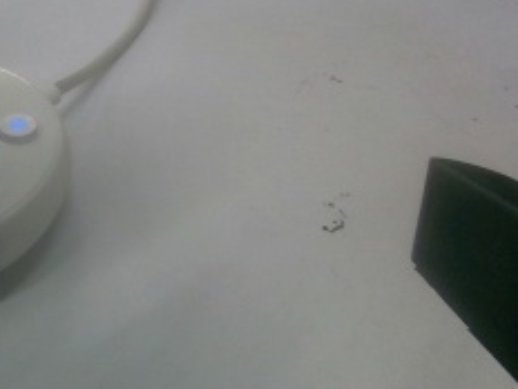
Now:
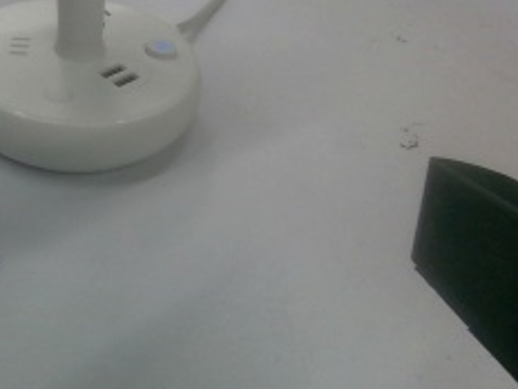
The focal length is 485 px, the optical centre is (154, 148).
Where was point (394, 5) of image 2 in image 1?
[330, 36]
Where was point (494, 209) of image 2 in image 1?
on the gripper
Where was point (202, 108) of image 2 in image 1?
[80, 192]
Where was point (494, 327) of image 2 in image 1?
on the gripper
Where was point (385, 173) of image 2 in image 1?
[299, 272]
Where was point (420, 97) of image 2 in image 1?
[352, 156]
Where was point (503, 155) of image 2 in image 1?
hidden
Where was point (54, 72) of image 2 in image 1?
out of view
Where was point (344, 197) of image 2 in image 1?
[244, 315]
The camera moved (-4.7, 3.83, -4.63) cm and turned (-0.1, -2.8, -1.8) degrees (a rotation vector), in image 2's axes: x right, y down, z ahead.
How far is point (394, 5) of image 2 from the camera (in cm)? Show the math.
Match in image 1: (330, 36)
Lens distortion: small
Corrected for the turn = (330, 36) rotated by (0.1, 2.8, 1.8) degrees = (361, 39)
Parallax in y = 39 - 5 = 34 px
Pixels from centre = 39 - 148 = -109 px
Depth = (focal length * move down - pixels from centre * move ahead) / parallax = (485 * 3.83 - (-109) * (-4.63)) / 34 = (1857.55 - 504.67) / 34 = 1352.88 / 34 = 39.8 cm
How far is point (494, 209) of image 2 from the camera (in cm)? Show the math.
Match in image 1: it moves with the camera, so can't triangulate
Depth ~ 7.3 cm
